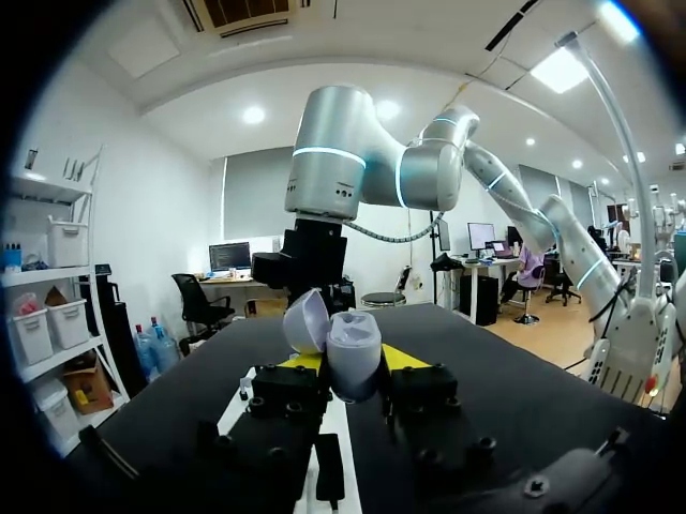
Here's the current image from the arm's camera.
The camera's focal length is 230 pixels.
Input: How far is the spot at pixel [466, 250] from me, looking through this camera? Answer in a sentence.
Output: The estimated depth of the spot at pixel [466, 250] from the camera is 285cm.
Input: Tell me the distance between the spot at pixel [466, 250] and the spot at pixel [342, 127]. Answer in a sentence.
Output: The actual distance between the spot at pixel [466, 250] and the spot at pixel [342, 127] is close to 306cm.
Input: How far away from the viewer does the spot at pixel [178, 139] sit? Answer in a sentence.
Output: The range from the camera to the spot at pixel [178, 139] is 184cm.
Input: What's the length of the vector from the spot at pixel [538, 174] to the spot at pixel [211, 94]? Answer in a sentence.
Output: As the crow flies, the spot at pixel [538, 174] to the spot at pixel [211, 94] is 521cm.
Input: The spot at pixel [176, 323] is how far from the camera? Answer in a sentence.
Output: Along the camera's viewing axis, the spot at pixel [176, 323] is 190cm out.
Input: Does the spot at pixel [342, 127] sit beyond the 40cm mark from the camera?
Output: No.
Input: Does the spot at pixel [211, 94] fall at a range of less than 300cm from the camera?
Output: Yes.
